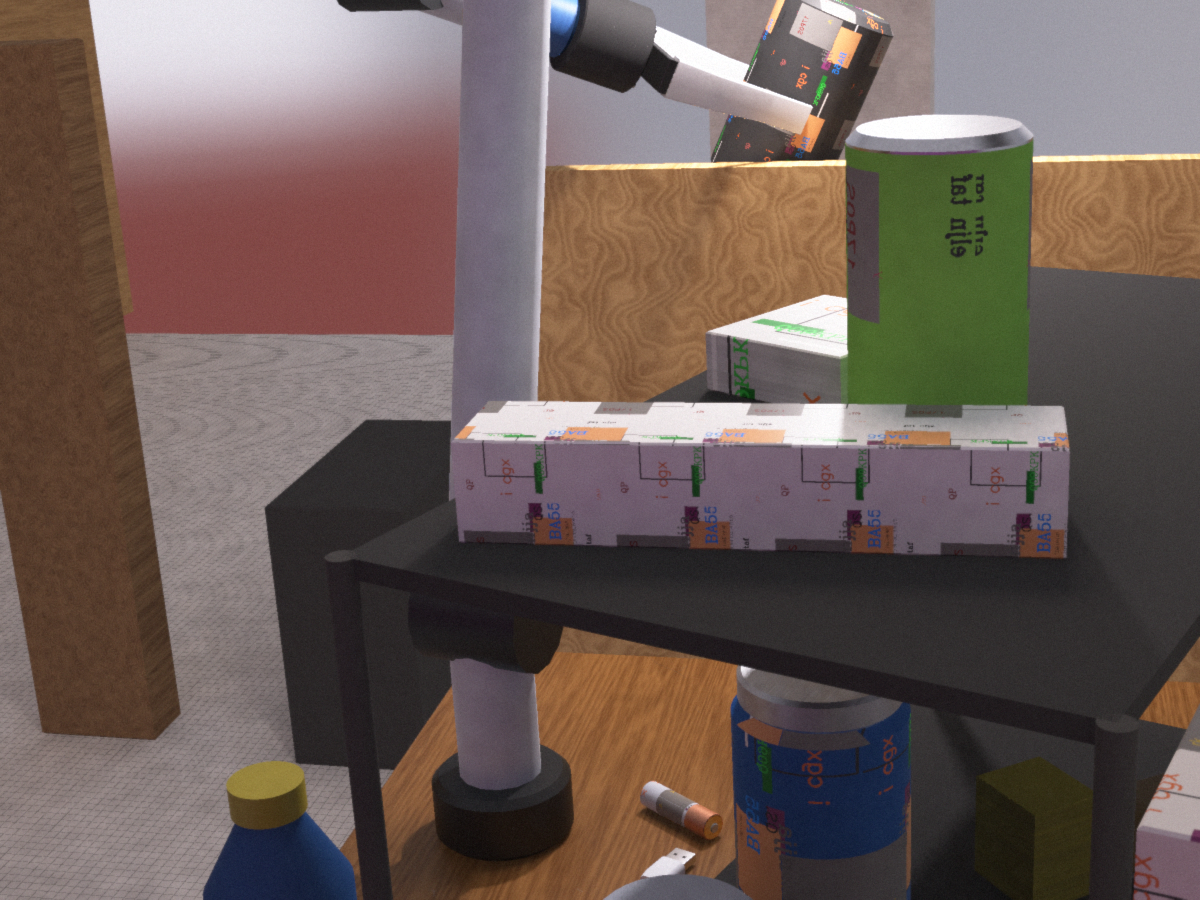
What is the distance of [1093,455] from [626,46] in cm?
56.5

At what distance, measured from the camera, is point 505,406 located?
61.3 centimetres

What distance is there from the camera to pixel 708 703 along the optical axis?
3.439ft

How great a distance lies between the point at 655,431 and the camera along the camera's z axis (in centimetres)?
57.6

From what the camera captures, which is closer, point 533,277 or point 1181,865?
point 1181,865

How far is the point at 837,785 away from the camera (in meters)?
0.74

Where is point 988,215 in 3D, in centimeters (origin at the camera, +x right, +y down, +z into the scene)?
(13.4, -8.1, 59.7)

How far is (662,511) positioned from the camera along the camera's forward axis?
571 millimetres

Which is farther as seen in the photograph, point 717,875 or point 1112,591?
point 717,875

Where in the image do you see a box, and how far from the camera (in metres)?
[767, 477], 0.560 metres

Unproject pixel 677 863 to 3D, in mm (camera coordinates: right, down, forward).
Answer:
(39, 207, 866)

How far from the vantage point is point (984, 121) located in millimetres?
623

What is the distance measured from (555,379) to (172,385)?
4126 mm

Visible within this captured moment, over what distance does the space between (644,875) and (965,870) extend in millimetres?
157

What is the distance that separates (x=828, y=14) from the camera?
1.14 metres

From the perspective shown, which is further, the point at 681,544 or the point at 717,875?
the point at 717,875

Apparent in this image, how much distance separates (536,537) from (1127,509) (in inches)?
7.89

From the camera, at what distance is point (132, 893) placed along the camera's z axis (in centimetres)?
252.1

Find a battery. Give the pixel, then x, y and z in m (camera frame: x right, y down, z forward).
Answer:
[681, 810], at (0.043, 0.189, 0.907)
